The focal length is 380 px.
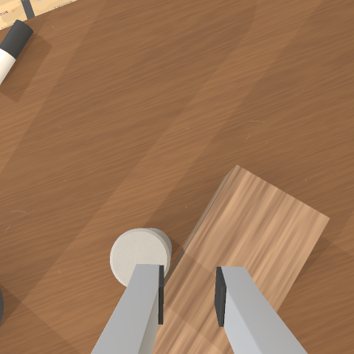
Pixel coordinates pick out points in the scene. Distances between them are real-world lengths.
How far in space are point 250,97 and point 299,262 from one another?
0.406 ft

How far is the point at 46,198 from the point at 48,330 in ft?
0.296

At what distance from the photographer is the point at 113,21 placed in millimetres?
282

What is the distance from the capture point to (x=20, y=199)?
0.264 metres

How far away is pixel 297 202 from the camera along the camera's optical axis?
8.27 inches

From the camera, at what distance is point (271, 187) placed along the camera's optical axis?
0.693 ft

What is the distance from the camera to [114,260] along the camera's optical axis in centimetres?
17.1

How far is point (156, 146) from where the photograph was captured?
26.9 centimetres

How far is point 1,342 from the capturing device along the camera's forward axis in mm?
251

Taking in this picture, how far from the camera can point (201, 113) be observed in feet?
0.895

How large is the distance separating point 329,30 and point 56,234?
0.800 ft

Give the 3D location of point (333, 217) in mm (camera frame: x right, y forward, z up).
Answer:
(105, 264, -28)

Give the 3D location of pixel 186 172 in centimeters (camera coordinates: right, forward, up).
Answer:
(0.6, 26.7, 0.3)

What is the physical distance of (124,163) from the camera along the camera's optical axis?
0.268 metres

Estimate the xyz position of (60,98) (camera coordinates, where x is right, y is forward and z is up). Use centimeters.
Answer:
(-8.6, 27.4, 5.8)
